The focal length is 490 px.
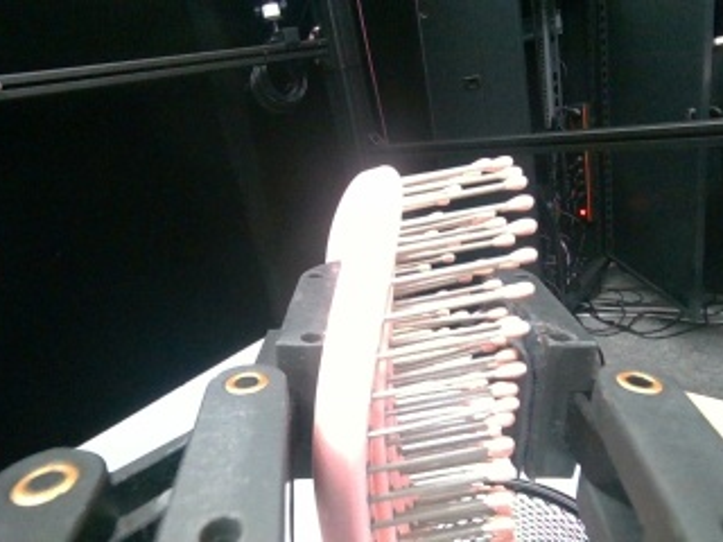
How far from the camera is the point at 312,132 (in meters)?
1.356

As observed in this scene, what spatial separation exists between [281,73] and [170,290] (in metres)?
0.611

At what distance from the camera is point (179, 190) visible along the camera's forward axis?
1.145m

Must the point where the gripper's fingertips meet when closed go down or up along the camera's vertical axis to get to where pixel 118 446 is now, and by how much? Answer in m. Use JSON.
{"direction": "down", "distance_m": 0.143}

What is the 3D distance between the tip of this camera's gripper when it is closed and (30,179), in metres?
1.066

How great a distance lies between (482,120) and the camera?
1.400m

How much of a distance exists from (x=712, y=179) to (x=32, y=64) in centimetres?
171.5

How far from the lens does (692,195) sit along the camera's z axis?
135.3cm

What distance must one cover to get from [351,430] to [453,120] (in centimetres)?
147.8

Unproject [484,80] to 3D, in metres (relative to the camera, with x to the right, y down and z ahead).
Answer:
(0.342, -0.530, 1.352)

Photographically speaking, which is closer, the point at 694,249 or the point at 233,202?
the point at 233,202

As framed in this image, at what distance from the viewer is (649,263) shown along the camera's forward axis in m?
1.629

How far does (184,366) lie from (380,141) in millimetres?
785

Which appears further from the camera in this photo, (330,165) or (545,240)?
(545,240)

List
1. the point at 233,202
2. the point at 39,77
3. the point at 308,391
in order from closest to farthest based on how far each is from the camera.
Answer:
1. the point at 308,391
2. the point at 39,77
3. the point at 233,202

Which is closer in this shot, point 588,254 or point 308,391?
point 308,391

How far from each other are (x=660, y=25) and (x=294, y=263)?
1.184 meters

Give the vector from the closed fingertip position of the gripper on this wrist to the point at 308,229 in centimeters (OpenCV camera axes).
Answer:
(-16.1, -12.4, 128.1)

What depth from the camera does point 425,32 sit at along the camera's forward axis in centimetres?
138.9

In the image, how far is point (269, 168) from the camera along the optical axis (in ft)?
4.235

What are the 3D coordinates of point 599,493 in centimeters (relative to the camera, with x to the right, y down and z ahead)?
(3.6, 3.4, 7.3)

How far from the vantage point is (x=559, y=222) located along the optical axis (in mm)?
1730

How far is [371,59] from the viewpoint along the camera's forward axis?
131.0 cm

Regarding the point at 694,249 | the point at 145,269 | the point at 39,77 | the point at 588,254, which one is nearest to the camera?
the point at 39,77

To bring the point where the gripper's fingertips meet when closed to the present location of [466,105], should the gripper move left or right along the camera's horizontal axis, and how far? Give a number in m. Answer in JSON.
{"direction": "right", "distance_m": 0.292}

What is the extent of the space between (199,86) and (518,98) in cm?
82.2

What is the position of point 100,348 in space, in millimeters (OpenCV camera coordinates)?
(-568, 170, 1080)
